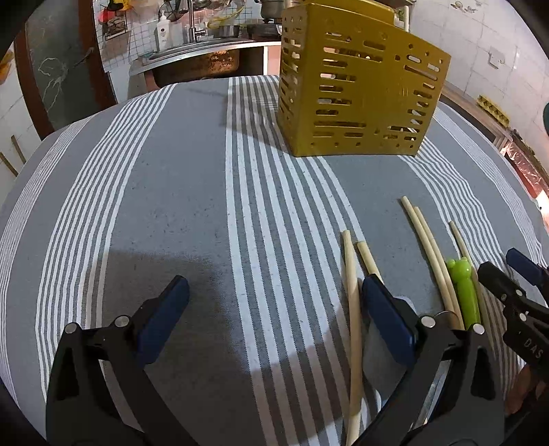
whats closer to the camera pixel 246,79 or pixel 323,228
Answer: Pixel 323,228.
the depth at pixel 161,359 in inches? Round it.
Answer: 3 inches.
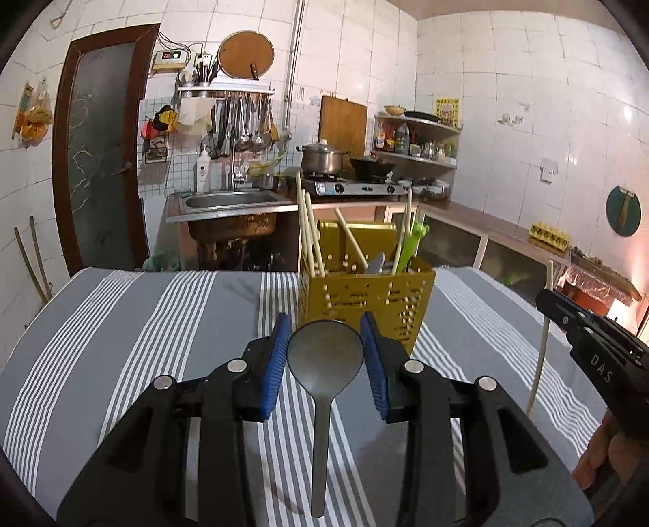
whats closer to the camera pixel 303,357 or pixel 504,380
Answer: Pixel 303,357.
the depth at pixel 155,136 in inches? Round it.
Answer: 39 inches.
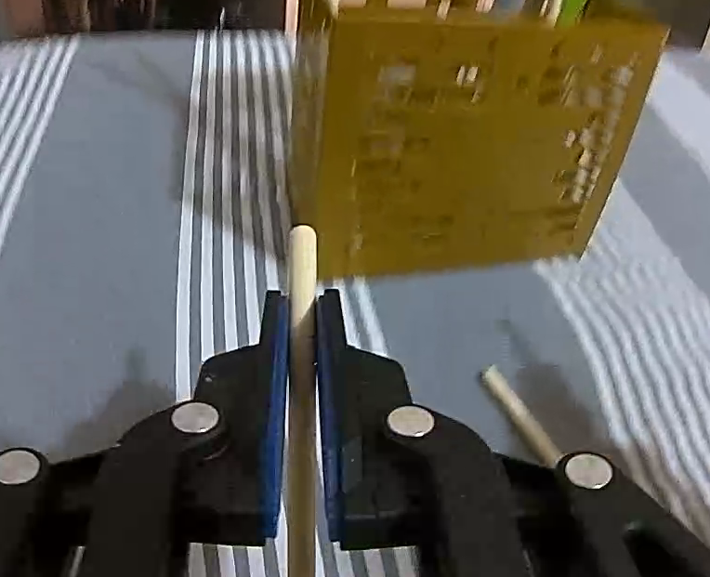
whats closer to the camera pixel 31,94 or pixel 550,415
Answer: Pixel 550,415.
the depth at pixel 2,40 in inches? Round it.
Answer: 33 inches.
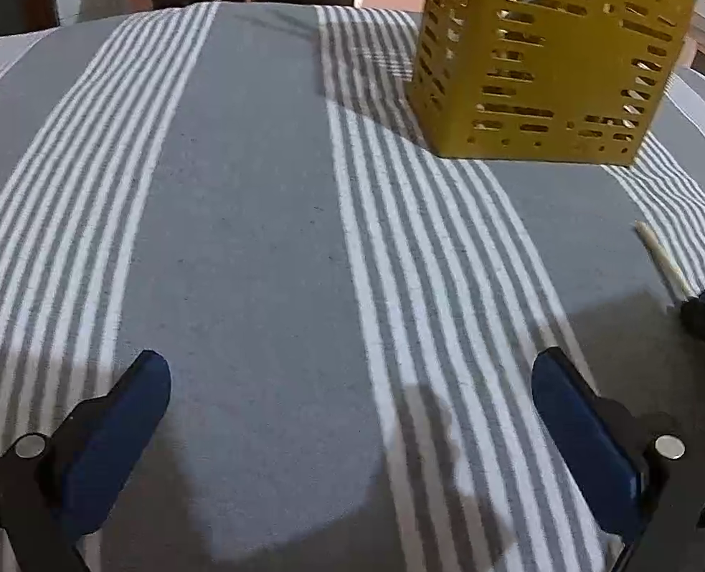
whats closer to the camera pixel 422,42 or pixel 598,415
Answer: Pixel 598,415.
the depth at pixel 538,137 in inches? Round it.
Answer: 9 inches.
